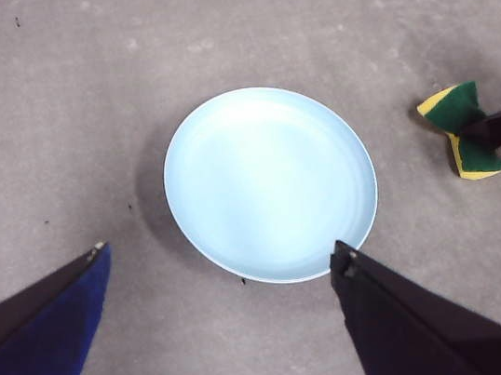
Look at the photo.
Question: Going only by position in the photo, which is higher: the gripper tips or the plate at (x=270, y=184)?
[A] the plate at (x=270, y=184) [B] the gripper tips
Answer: A

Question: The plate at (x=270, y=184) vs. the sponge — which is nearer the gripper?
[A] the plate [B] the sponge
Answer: A

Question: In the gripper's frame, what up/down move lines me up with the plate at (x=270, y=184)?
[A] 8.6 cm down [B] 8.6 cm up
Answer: A

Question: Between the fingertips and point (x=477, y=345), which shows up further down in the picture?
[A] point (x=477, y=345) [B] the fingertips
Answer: A

